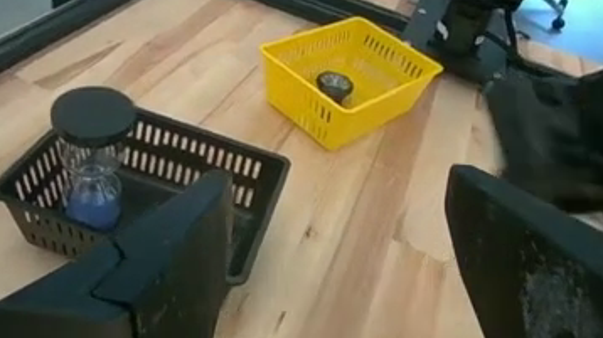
1. Along the viewing direction, how far away is the dark cap? (Unit: cm) Just the number.
30.4
2. how wide would u say the dark cap is
(Unit: cm) Just the number.
4.4
3. Tell me how far it is between the black basket at (170, 150) and the dark cap at (93, 113). (Unit: cm) Just the number.
9.7
